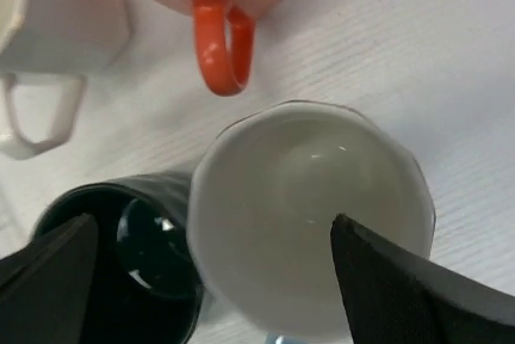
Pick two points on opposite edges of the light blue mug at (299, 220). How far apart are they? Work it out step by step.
Real span ~ 8.0 cm
Opposite edges: (225, 299), (383, 132)
Span in the image = sqrt((383 - 225)**2 + (299 - 132)**2) = 230 px
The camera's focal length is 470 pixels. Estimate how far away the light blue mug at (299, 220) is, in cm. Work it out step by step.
Depth = focal length * real span / span in the image = 470 * 8.0 / 230 = 16.3 cm
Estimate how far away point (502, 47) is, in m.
0.235
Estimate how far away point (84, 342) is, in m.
0.222
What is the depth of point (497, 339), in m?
0.064
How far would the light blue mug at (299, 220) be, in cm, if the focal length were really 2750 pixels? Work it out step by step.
Depth = focal length * real span / span in the image = 2750 * 8.0 / 230 = 95.7 cm
